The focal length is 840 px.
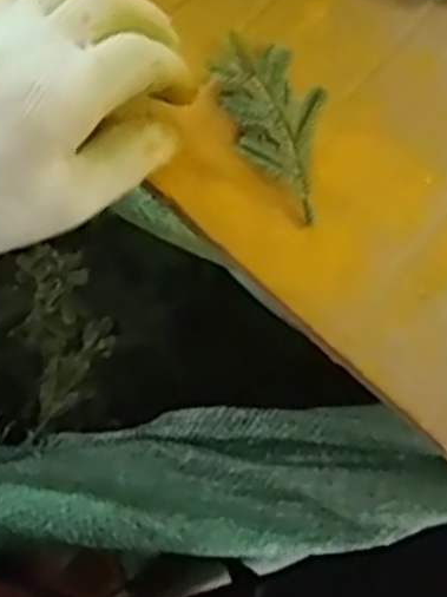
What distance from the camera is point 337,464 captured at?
0.473 meters

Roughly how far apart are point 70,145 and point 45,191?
0.020 m

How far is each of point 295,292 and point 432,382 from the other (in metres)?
0.067

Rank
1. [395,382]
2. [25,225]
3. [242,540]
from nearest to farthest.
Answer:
1. [25,225]
2. [395,382]
3. [242,540]

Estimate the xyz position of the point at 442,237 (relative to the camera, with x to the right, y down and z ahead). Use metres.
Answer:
(0.095, -0.026, 0.361)

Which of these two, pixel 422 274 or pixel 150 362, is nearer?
pixel 422 274

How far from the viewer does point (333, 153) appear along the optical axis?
36.8 centimetres

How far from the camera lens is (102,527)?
18.23 inches

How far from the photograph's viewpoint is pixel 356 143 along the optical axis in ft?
1.215

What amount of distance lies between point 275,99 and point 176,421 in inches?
9.36

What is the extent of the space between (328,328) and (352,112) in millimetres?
99

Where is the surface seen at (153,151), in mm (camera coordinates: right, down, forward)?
(-28, -58, 330)

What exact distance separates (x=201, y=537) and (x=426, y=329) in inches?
7.14

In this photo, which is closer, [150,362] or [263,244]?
[263,244]

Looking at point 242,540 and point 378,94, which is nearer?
point 378,94

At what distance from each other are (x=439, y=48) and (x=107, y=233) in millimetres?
368

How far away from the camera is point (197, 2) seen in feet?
1.239

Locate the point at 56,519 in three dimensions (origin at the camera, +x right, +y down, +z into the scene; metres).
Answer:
(-0.089, 0.117, 0.462)

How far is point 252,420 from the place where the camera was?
0.490 meters

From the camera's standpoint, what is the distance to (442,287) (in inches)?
14.02

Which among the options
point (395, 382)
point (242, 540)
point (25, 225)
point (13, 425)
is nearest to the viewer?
point (25, 225)

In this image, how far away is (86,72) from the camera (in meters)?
0.293

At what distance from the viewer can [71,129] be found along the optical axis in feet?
0.974
